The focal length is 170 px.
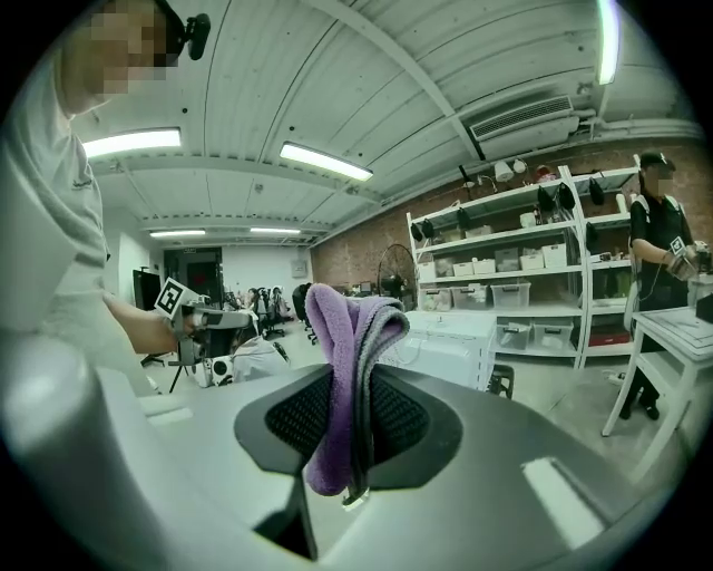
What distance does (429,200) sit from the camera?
8.502ft

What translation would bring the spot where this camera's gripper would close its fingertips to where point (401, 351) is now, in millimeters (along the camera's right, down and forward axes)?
(195, 235, 533)

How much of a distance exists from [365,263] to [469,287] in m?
2.451

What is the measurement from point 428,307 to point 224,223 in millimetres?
4363

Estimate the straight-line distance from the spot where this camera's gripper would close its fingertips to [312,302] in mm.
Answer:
44

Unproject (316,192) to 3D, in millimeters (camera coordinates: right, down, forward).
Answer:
(-743, -1710, 2955)

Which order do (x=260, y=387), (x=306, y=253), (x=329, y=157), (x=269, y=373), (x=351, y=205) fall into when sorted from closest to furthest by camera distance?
1. (x=260, y=387)
2. (x=269, y=373)
3. (x=329, y=157)
4. (x=351, y=205)
5. (x=306, y=253)

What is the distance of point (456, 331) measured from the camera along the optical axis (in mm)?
490

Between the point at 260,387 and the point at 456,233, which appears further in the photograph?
the point at 456,233

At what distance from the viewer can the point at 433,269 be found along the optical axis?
210.9 centimetres

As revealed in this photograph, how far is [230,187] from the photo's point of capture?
2.224 meters

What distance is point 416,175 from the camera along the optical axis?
101.99 inches

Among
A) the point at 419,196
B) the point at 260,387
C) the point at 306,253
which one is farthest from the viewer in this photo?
the point at 306,253

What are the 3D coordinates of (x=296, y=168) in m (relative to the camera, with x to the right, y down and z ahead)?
(-0.898, -1.719, 2.202)

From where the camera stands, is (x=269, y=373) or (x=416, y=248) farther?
(x=416, y=248)

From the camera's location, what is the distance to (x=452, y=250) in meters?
2.164

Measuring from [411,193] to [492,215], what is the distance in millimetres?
1441

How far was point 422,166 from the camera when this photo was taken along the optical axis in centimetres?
232.7

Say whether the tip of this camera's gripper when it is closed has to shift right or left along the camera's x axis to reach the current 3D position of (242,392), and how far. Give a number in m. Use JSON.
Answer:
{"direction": "left", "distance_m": 0.043}

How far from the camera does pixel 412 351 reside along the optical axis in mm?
565

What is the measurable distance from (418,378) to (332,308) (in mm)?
64

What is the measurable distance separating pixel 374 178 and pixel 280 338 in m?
3.782

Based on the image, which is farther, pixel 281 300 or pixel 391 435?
pixel 281 300

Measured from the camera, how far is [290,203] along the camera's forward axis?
3.221 metres

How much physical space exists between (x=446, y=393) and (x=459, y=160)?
3245 mm

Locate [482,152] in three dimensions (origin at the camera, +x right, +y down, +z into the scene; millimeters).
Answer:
(1686, -1709, 1556)

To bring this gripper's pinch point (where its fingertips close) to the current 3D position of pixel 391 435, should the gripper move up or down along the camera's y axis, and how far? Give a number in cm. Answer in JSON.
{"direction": "down", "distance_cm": 3.0}
